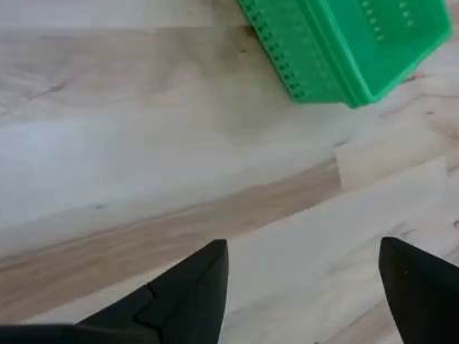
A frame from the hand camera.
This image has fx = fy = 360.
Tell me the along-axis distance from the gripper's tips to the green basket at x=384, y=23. around 0.201 m
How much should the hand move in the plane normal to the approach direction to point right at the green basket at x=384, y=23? 0.075 m to the right / 0.084 m up
